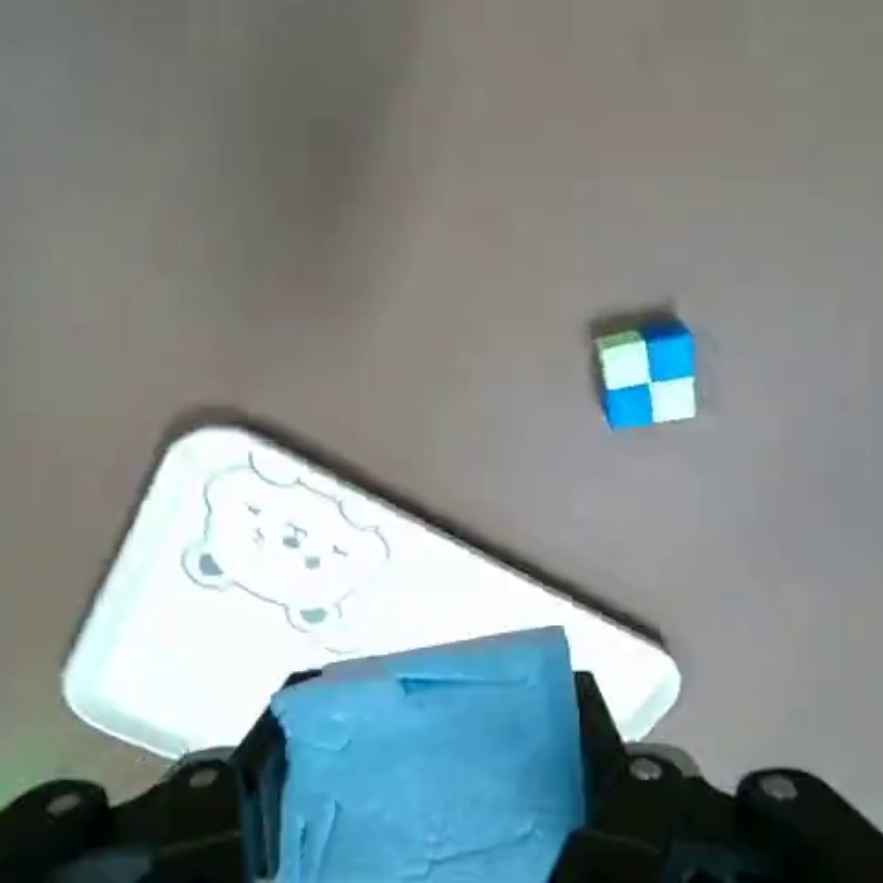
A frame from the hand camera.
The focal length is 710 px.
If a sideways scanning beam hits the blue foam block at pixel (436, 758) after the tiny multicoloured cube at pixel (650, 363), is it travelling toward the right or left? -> left
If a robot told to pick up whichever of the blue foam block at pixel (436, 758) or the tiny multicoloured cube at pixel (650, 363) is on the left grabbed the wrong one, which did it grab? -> the tiny multicoloured cube
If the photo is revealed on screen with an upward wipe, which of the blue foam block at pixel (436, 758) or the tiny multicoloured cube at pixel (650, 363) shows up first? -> the blue foam block
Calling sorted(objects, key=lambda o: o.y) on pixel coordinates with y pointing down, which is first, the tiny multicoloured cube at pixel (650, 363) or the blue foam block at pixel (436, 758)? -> the tiny multicoloured cube
